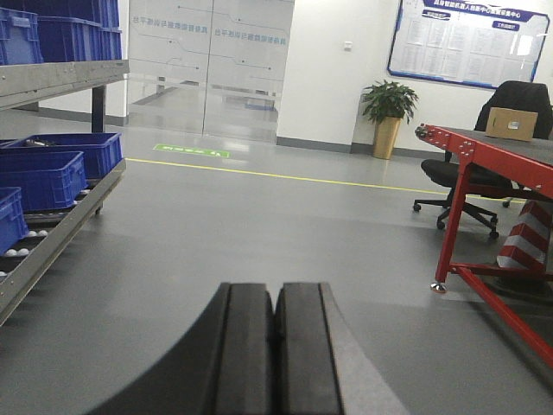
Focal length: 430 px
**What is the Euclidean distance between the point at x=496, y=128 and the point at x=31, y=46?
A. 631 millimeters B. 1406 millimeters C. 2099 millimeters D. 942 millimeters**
C. 2099 millimeters

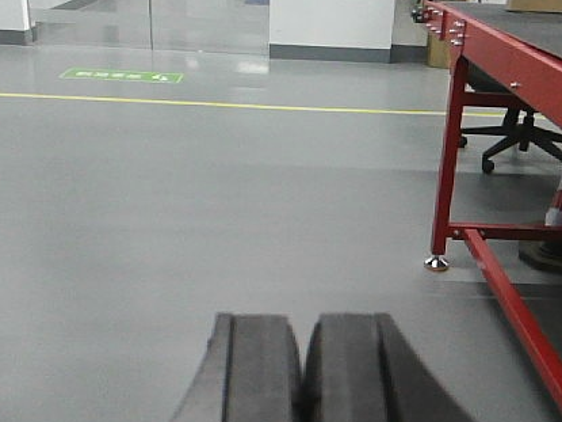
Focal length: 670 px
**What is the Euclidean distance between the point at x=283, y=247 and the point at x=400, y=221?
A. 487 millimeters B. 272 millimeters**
A. 487 millimeters

